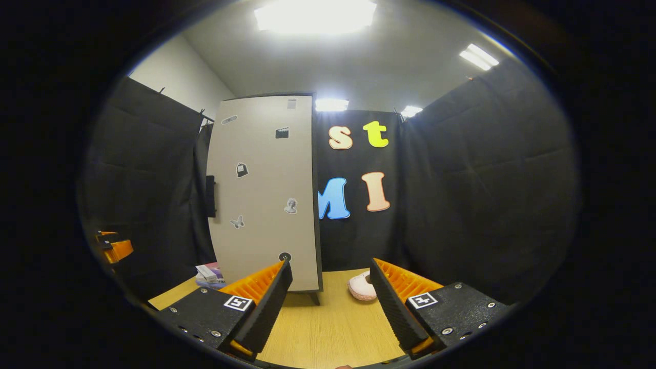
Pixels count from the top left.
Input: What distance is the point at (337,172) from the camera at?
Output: roughly 112.2 cm
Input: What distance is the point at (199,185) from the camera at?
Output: roughly 88.8 cm
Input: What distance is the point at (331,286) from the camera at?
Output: roughly 66.0 cm
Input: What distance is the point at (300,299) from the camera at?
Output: roughly 55.2 cm
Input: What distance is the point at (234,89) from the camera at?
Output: roughly 202.6 cm
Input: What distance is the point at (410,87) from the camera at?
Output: roughly 204.4 cm
